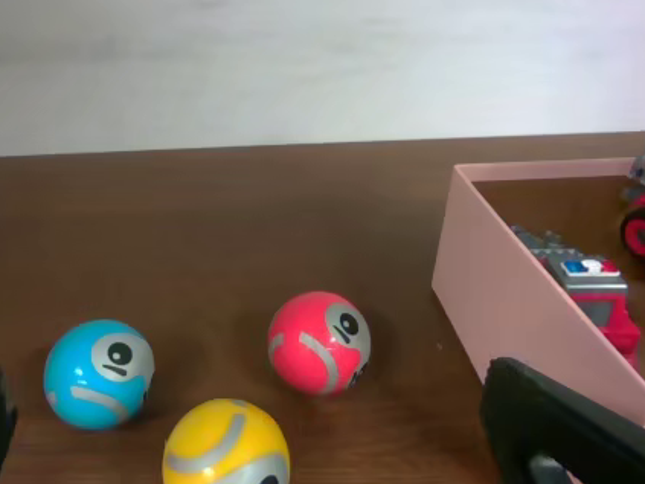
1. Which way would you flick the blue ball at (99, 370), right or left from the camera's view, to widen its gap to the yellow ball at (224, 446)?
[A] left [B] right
A
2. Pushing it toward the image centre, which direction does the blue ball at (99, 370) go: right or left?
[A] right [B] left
A
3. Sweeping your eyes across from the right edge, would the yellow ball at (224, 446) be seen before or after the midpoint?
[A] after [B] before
A
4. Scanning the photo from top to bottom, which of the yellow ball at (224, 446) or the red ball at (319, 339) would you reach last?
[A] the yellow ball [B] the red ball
A
